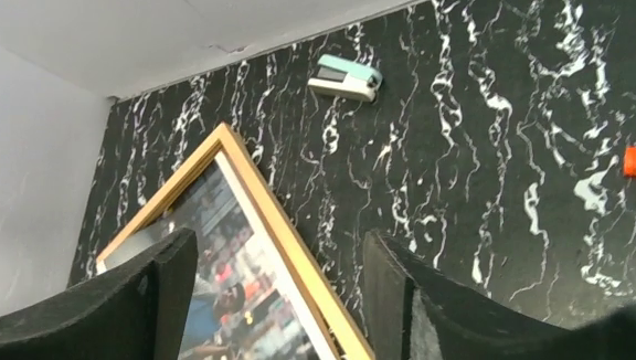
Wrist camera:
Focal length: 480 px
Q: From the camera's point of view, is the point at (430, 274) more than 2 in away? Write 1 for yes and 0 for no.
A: 1
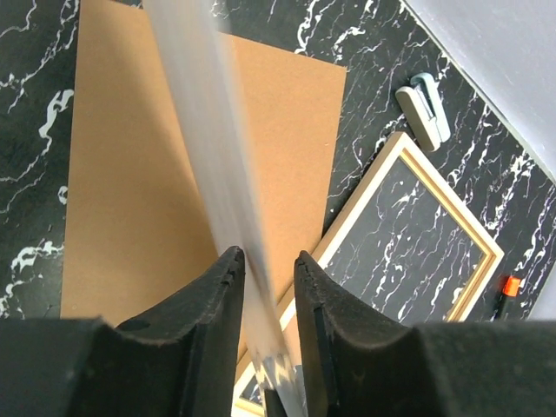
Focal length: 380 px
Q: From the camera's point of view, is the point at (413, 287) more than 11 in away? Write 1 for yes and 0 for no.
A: 1
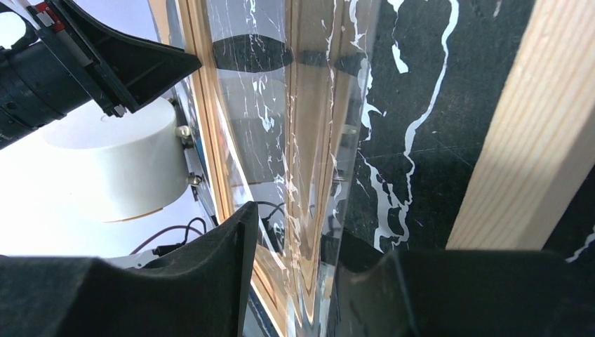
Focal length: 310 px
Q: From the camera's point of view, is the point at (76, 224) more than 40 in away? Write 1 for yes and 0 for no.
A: 0
